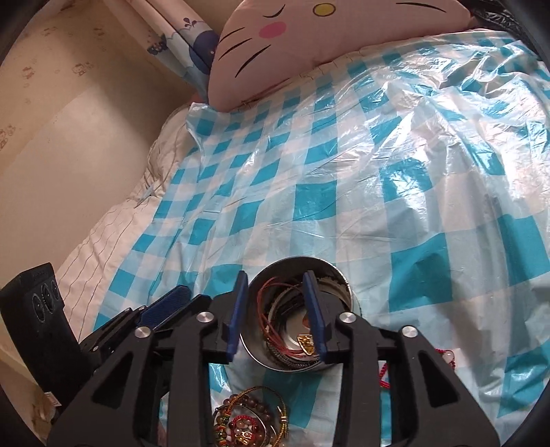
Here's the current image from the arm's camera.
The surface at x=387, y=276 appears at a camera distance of 6 inches.
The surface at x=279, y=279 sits 8 inches from the camera.
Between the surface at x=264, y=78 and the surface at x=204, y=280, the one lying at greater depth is the surface at x=264, y=78.
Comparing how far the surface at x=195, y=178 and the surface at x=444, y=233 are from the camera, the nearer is the surface at x=444, y=233.
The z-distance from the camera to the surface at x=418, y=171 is 7 inches.
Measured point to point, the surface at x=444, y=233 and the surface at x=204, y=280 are 12 inches apart.
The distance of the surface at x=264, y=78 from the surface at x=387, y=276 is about 30 inches.
